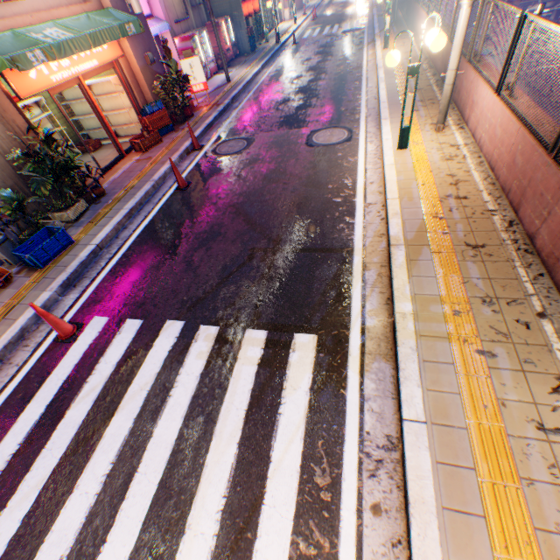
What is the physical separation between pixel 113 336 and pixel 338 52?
18785 mm

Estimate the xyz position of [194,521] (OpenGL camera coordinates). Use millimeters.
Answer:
(-874, -2477, -2867)

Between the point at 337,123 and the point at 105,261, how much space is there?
7.93 meters

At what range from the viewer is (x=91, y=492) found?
3.21 meters

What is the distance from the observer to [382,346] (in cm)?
375

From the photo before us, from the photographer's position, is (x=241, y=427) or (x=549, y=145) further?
(x=549, y=145)

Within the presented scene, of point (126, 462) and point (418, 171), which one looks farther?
point (418, 171)

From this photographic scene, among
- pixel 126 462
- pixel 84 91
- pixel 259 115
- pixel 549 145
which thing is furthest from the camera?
pixel 259 115

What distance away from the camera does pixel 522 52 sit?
4.50 metres

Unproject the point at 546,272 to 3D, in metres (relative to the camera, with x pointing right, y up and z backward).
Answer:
(3.61, 0.10, -3.79)

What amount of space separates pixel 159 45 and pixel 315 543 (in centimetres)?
1954

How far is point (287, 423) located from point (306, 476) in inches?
22.2

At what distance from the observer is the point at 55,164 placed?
22.4ft

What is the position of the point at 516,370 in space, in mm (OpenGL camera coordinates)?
(2610, -999, -3088)

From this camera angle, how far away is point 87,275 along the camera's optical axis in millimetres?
5977

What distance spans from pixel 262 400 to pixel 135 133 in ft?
39.2

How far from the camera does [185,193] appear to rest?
771cm

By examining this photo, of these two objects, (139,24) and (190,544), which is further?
(139,24)

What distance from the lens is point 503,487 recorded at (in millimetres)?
2473

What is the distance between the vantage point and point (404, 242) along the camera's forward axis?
4.69 metres

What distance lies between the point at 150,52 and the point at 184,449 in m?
13.0

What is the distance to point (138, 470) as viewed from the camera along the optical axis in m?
3.28

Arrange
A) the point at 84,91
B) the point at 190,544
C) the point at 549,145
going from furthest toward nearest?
the point at 84,91, the point at 549,145, the point at 190,544
